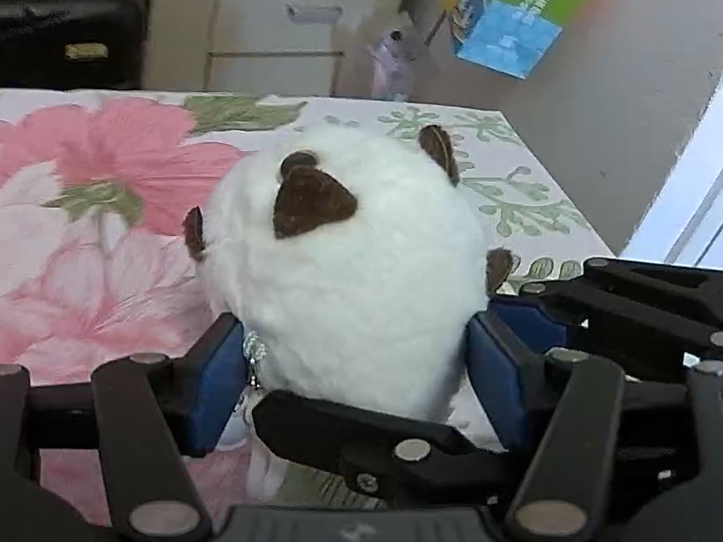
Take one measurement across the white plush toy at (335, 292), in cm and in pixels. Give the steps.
Actual span ~ 5.7 cm
Edge pixels: (256, 333), (477, 221)
Apparent span = sqrt((477 - 256)**2 + (333 - 221)**2) = 248 px
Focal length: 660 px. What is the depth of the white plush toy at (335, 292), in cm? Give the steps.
Distance = focal length * actual span / apparent span = 660 * 5.7 / 248 = 15.2 cm
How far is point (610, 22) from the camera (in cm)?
71.2
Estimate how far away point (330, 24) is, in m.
1.146
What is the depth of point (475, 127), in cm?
42.9
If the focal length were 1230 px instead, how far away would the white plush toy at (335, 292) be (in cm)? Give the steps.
Distance = focal length * actual span / apparent span = 1230 * 5.7 / 248 = 28.3 cm
